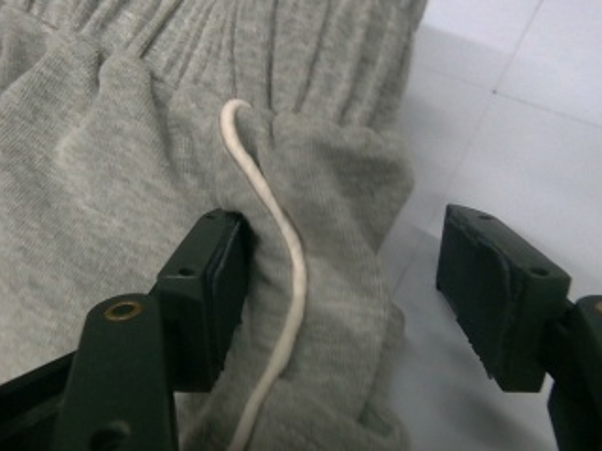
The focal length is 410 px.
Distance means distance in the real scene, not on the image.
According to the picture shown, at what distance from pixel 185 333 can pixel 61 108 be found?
0.264 feet

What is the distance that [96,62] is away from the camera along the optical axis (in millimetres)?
112

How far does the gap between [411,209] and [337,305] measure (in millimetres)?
44

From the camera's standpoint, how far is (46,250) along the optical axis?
0.104 metres

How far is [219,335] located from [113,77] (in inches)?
2.98

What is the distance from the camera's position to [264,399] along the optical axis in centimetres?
8.2

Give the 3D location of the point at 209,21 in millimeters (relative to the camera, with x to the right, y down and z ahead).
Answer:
(-23, -52, 105)

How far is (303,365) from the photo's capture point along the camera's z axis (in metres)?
0.084

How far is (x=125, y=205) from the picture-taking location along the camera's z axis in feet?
0.344

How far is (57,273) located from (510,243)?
0.104 meters

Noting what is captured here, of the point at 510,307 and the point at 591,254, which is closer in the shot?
the point at 510,307

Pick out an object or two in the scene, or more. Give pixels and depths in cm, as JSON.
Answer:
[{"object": "white drawstring", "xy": [277, 217], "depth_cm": 8.9}]

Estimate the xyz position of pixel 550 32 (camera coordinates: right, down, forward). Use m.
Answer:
(0.078, -0.060, 0.124)

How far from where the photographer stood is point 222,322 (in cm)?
7.6

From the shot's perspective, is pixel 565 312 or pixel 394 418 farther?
pixel 394 418

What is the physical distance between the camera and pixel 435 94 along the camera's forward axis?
0.411ft

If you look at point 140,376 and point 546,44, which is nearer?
point 140,376

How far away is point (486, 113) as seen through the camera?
12.0 cm
